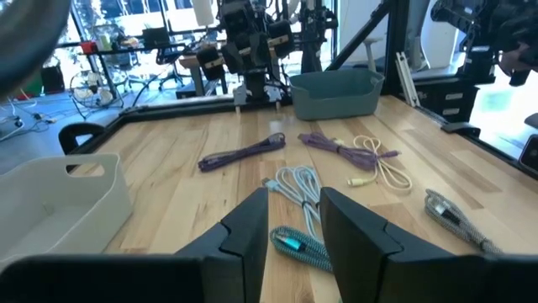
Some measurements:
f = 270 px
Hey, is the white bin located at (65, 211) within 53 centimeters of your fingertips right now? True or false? True.
